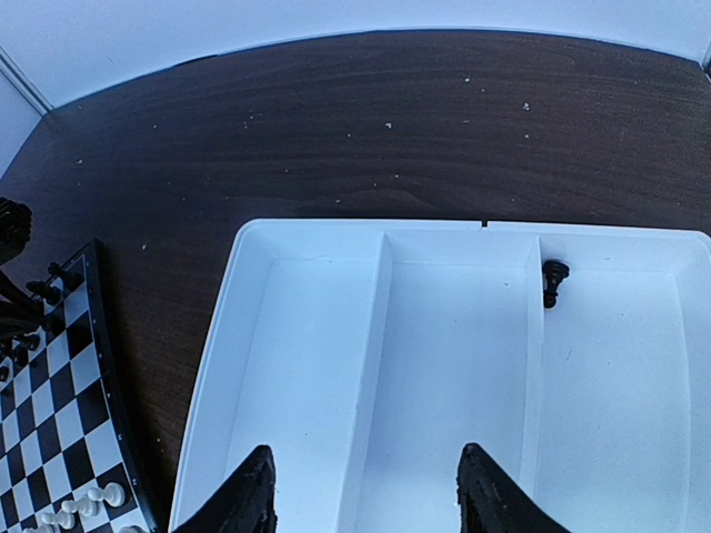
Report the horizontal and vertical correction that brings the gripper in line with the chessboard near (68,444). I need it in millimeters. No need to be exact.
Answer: Correction is 213 mm left and 111 mm down.
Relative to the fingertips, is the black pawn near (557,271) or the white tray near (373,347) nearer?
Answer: It's the white tray.
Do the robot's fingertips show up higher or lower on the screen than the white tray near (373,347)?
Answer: The robot's fingertips are lower in the photo.
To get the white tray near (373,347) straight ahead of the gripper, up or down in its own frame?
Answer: It's down in the gripper's frame.
